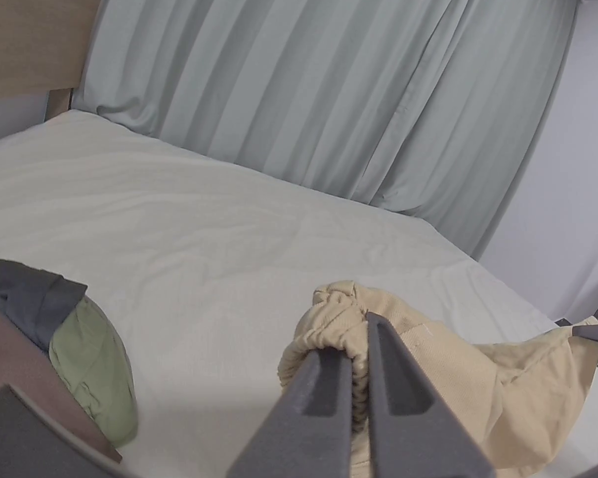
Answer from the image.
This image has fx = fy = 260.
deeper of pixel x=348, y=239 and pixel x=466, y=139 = pixel x=466, y=139
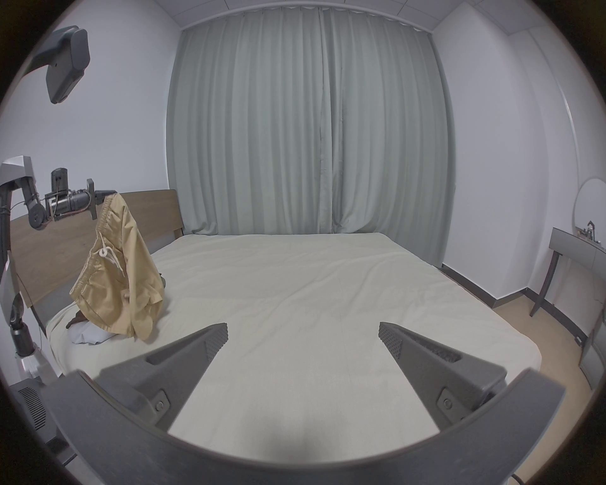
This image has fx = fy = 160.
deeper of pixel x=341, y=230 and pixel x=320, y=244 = pixel x=341, y=230
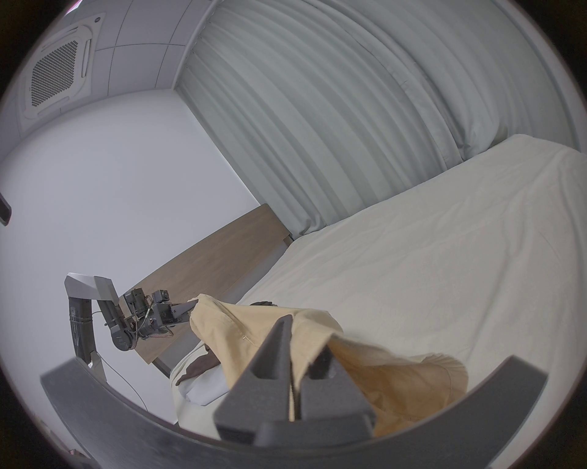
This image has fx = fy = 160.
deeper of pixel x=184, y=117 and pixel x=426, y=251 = pixel x=184, y=117
